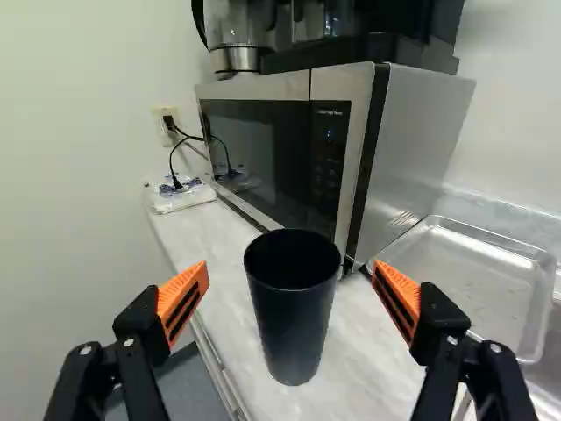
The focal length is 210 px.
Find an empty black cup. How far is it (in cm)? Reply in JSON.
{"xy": [293, 307], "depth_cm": 16.2}
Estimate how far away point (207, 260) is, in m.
0.436
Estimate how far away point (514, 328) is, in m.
0.285
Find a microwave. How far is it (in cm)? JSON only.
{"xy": [289, 149], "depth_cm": 32.6}
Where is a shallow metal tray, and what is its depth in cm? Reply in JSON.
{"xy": [469, 273], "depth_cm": 39.4}
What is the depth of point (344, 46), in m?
0.259
